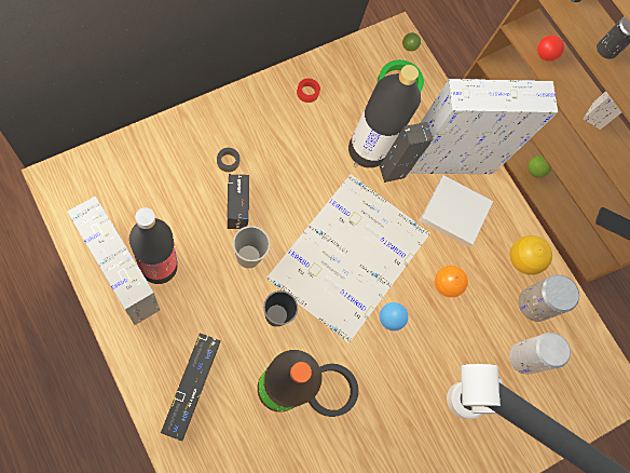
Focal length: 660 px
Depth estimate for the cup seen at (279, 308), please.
1.3 metres
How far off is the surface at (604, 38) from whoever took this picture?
2.0 metres
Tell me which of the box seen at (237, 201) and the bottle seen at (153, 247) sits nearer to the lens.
the bottle
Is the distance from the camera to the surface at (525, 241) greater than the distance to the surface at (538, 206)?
no
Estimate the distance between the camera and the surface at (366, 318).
1.3 metres
